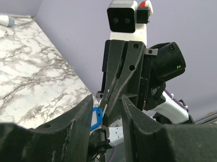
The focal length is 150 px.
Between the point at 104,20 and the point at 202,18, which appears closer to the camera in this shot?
the point at 202,18

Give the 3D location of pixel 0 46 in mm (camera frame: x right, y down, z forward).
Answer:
(-469, -151, 652)

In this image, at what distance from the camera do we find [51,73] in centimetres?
76.1

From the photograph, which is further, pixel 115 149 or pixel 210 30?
pixel 115 149

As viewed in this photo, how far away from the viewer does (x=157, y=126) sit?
0.074 metres

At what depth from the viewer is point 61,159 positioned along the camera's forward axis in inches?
2.50

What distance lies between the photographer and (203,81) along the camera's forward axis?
0.667 meters

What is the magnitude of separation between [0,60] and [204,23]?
85.5cm

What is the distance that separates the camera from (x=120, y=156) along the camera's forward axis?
764mm

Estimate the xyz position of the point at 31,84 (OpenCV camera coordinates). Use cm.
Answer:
(-33.4, 1.5, 65.1)

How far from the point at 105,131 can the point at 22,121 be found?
30.8 cm

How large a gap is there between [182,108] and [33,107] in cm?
55.1

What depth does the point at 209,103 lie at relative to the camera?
0.685 meters

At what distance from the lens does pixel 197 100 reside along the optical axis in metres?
0.704

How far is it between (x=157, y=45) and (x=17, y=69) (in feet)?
1.964

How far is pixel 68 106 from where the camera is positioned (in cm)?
72.1

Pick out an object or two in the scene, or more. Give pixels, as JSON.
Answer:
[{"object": "ring", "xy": [101, 103]}]

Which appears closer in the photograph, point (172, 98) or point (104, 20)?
point (172, 98)
